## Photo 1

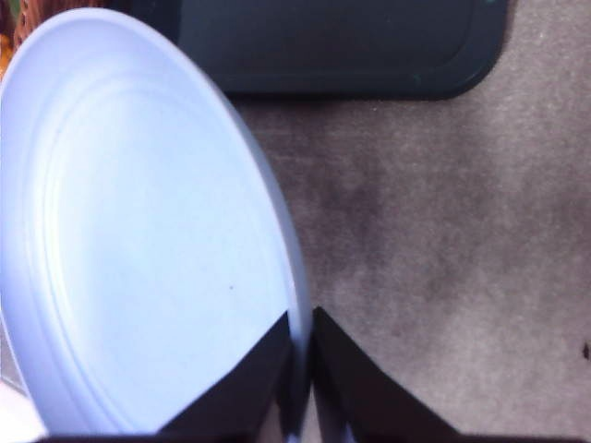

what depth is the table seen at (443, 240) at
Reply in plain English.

Roughly 18 cm from the viewpoint.

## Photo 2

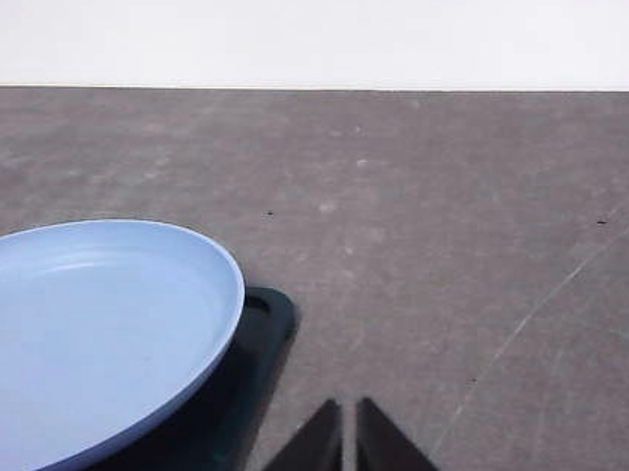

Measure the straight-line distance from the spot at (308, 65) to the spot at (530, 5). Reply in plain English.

It's about 23 cm.

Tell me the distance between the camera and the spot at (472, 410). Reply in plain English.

Maybe 30 cm.

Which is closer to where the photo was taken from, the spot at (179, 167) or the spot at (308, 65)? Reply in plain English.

Pretty sure it's the spot at (179, 167).

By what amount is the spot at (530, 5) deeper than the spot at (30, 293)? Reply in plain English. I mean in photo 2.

The spot at (530, 5) is 27 cm farther back.

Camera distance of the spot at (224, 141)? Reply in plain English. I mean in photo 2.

I'd say 60 cm.

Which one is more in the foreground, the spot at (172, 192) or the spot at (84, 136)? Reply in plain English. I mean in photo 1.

Looks like the spot at (172, 192).

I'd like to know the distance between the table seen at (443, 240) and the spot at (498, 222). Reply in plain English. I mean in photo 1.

Best guess: 2 cm.

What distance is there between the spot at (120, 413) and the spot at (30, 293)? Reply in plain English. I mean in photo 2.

~12 cm

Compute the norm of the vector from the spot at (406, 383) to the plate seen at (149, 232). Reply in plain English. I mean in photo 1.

Just about 13 cm.

